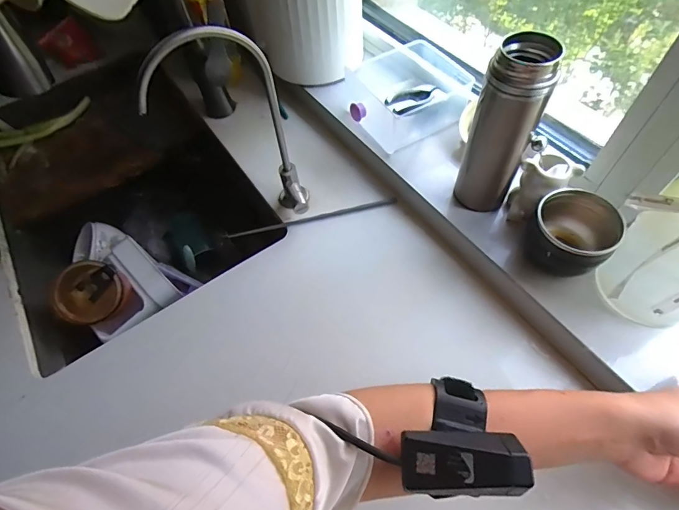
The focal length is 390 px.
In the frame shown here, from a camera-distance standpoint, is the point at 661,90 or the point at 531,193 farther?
the point at 531,193

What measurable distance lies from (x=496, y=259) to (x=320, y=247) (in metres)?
0.250

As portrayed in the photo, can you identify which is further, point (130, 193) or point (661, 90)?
point (130, 193)

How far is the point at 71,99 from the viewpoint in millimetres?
747

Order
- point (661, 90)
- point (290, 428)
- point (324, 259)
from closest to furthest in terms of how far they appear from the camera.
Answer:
point (290, 428)
point (661, 90)
point (324, 259)

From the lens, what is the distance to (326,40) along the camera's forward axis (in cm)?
58.6

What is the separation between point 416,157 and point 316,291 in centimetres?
25.4

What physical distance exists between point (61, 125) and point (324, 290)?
0.591 meters

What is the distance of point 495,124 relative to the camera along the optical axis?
1.316 feet

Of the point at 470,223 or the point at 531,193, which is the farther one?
the point at 470,223

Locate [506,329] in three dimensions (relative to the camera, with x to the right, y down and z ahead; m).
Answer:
(0.207, 0.092, 0.483)

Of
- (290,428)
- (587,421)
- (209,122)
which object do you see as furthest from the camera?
(209,122)

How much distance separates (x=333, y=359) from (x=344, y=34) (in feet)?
1.606

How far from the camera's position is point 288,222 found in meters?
0.538

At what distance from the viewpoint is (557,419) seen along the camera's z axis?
0.270 metres

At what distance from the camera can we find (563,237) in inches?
17.79

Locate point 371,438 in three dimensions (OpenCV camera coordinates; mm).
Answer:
(20, 116, 246)

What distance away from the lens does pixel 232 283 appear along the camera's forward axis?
50.9 centimetres

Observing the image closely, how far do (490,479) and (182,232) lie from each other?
2.186ft

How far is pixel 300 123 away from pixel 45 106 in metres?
0.516

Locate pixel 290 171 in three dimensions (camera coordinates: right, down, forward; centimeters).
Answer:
(-6.5, -11.1, 51.6)

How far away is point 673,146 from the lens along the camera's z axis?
37.5cm

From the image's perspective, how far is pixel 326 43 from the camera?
1.932 ft
